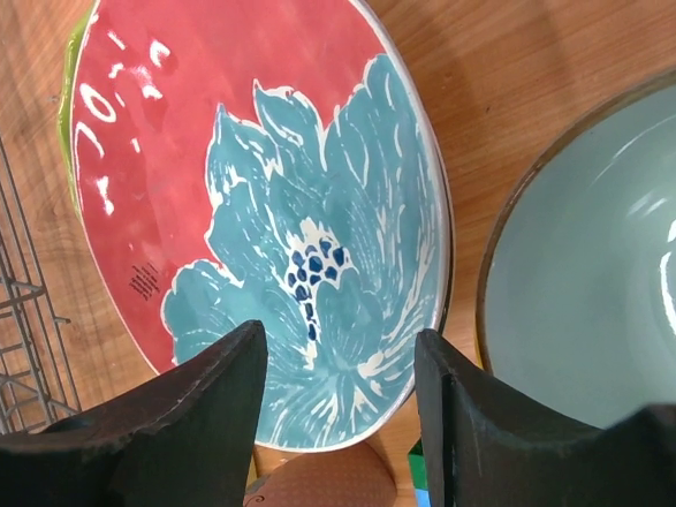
The fingertips would draw even with the plate located at (266, 204) after a forward move of 75 mm.
With the gripper as reference, the plate located at (266, 204) sits to the left.
